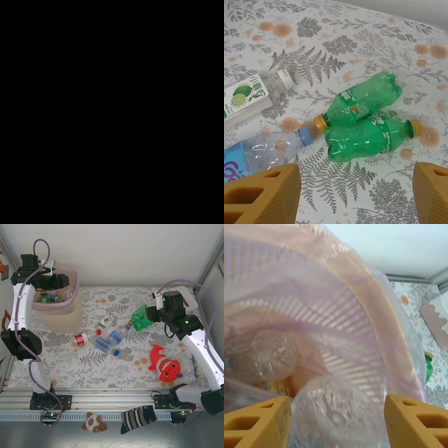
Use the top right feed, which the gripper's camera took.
required lateral move for the lime-label bottle at x=233, y=100: Left.
the blue-label bottle at x=249, y=158 left/right of gripper: Left.
viewer distance to the lime-label bottle at x=233, y=100: 14.6 inches.
